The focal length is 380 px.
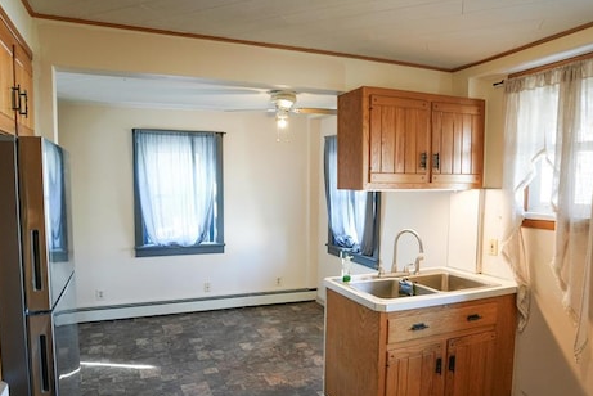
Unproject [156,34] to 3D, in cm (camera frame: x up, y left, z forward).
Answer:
(94, 81, 219)

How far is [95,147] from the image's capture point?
4308 mm

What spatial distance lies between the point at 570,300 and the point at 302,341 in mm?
2422

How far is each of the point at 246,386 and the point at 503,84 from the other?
2989 millimetres

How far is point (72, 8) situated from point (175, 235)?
3.12 metres

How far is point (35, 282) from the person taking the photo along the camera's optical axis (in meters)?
1.36

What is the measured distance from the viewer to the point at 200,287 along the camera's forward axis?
4.80 metres

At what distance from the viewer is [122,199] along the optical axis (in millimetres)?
4441

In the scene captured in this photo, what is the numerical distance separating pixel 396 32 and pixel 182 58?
1.26 metres

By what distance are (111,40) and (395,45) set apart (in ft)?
5.58

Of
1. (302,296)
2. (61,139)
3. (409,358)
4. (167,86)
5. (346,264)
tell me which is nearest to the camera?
(409,358)

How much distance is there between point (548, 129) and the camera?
2532mm

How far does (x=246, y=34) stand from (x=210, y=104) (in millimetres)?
2185

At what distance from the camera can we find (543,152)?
255 centimetres

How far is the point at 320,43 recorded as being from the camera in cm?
244

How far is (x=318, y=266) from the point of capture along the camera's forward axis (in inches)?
211

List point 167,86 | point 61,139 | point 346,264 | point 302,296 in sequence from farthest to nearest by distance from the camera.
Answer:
point 302,296, point 61,139, point 167,86, point 346,264

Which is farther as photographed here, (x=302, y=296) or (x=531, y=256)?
(x=302, y=296)

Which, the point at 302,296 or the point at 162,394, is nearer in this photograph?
the point at 162,394

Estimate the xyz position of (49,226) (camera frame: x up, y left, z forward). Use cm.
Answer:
(-11, 96, 143)

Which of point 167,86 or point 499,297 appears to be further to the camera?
point 167,86

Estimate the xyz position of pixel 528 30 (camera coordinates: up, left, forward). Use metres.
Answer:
(0.94, -1.30, 2.28)

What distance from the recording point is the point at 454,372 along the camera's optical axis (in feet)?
8.16
